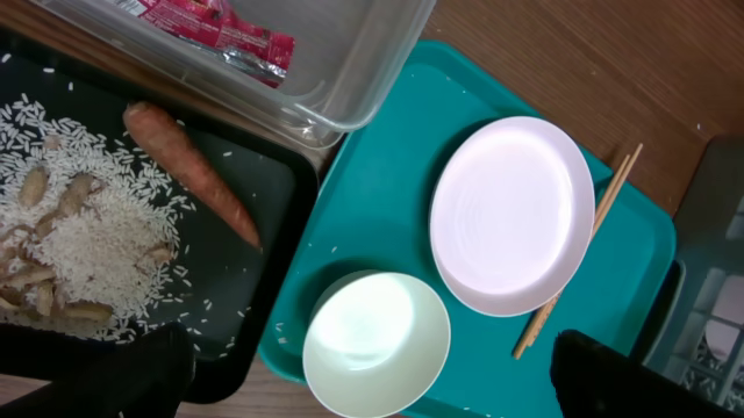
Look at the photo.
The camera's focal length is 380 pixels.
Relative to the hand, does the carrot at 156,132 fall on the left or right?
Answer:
left
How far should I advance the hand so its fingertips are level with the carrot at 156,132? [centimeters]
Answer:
around 16.5 centimeters
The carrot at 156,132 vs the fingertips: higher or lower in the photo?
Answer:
higher
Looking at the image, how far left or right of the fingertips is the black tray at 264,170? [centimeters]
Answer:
left 8.2 centimeters
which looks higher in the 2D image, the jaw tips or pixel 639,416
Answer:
the jaw tips
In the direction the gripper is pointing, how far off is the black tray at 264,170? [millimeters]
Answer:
around 198 millimeters
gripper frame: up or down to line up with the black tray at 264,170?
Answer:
down
